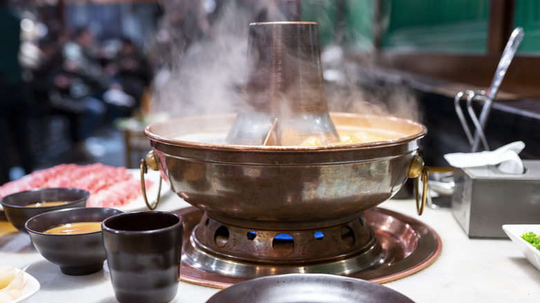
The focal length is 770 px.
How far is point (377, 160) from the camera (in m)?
0.891
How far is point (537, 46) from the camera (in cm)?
151.5
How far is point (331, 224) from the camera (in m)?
0.948
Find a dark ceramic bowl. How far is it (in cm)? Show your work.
Location: (73, 243)
Edges: (25, 227), (104, 248)
Span in pixels = sqrt((104 - 25)^2 + (248 - 227)^2) = 82 px
True span ≈ 9.2 cm
Distance from the camera = focal length * true span / span in pixels = 770 * 9.2 / 82 = 86.4 cm
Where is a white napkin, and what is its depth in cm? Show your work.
Location: (491, 158)
Edges: (446, 160), (519, 158)
Span in pixels = sqrt((519 - 446)^2 + (160 - 158)^2) = 73 px
True span ≈ 9.9 cm
Distance from the camera = focal length * true span / span in pixels = 770 * 9.9 / 73 = 104.4 cm
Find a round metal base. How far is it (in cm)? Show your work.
Location: (359, 265)
Edges: (183, 263), (440, 247)
Span in pixels = sqrt((440 - 183)^2 + (263 - 247)^2) = 257 px
True span ≈ 32.0 cm
Distance from the camera = focal length * true span / span in pixels = 770 * 32.0 / 257 = 95.9 cm
